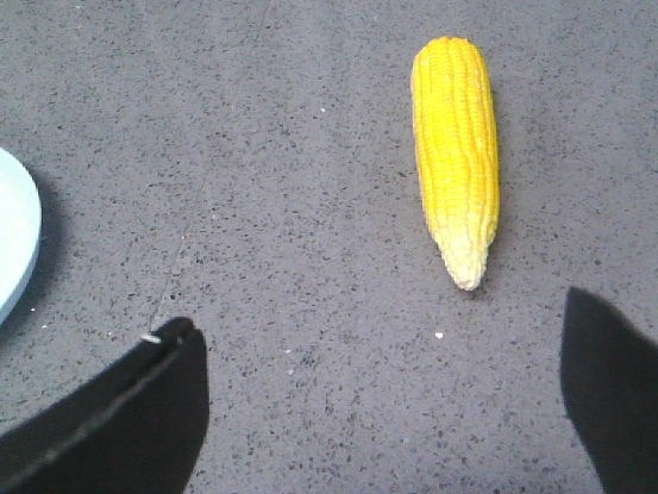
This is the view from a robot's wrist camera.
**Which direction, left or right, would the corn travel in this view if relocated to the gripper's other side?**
left

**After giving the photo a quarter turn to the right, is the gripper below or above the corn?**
above

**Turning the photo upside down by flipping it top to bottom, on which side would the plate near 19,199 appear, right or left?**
left

